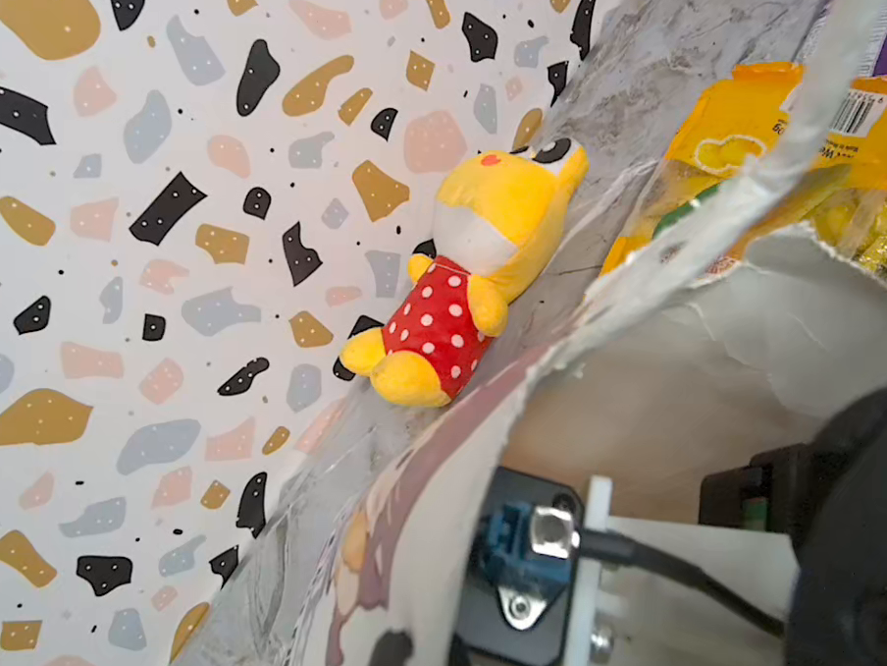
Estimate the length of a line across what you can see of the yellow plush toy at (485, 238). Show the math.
Real size ≈ 19.0 cm
Endpoints: (389, 400), (540, 148)
Apparent size = √((540 - 389)² + (400 - 148)²) = 294 px
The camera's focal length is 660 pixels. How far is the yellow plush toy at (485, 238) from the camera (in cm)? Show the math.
Distance = focal length · real size / apparent size = 660 · 19.0 / 294 = 42.7 cm
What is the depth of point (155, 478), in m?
0.507
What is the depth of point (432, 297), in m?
0.445
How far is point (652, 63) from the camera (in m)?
0.526
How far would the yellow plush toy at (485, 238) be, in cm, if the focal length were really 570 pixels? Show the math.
Distance = focal length · real size / apparent size = 570 · 19.0 / 294 = 36.8 cm
